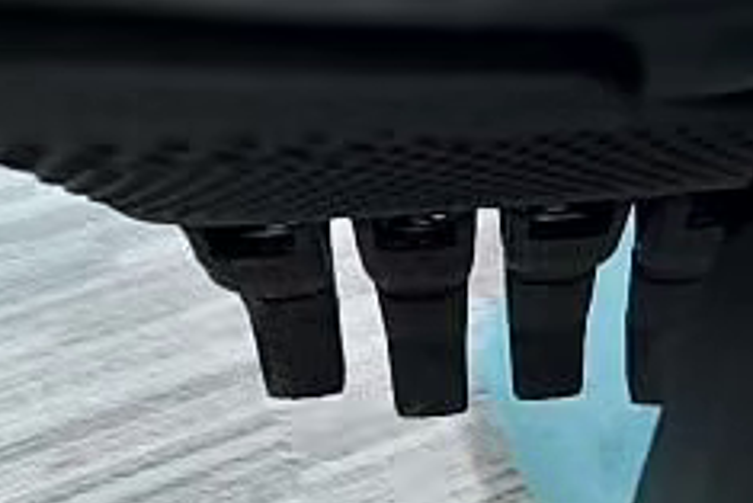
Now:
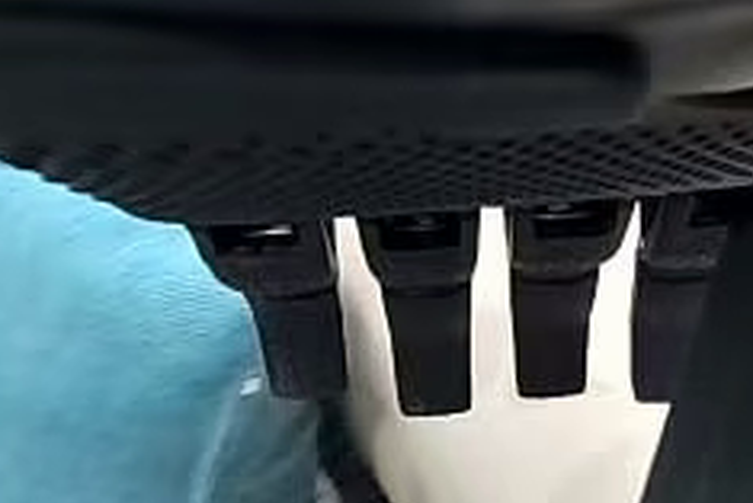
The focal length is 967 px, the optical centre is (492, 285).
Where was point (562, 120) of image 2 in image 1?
on the gripper
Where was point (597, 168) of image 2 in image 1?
on the gripper
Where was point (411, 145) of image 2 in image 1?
on the gripper
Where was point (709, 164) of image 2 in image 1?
on the gripper
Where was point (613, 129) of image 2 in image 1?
on the gripper
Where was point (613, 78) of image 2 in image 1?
on the gripper
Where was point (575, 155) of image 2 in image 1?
on the gripper
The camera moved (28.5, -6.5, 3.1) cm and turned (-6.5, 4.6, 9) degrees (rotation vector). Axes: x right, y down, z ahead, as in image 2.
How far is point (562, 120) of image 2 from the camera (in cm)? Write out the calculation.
In image 1: it moves with the camera, so can't triangulate
Depth ≈ 6.9 cm
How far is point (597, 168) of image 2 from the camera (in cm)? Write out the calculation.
In image 1: it moves with the camera, so can't triangulate
Depth ≈ 8.1 cm
